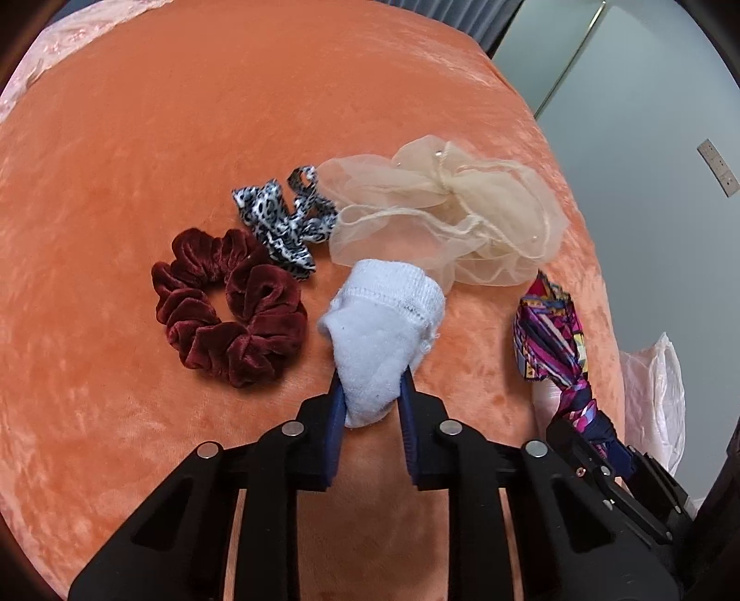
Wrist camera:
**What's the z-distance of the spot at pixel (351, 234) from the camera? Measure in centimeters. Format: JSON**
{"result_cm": 14.5}

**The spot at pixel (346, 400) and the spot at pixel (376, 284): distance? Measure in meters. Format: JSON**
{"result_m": 0.048}

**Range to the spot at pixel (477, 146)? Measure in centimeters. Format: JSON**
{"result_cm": 27.5}

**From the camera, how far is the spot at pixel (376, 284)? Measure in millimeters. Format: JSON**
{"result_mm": 114}

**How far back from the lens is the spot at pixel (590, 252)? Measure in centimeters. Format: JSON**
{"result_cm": 27.7}

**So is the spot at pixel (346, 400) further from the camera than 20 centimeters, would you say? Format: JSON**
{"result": false}

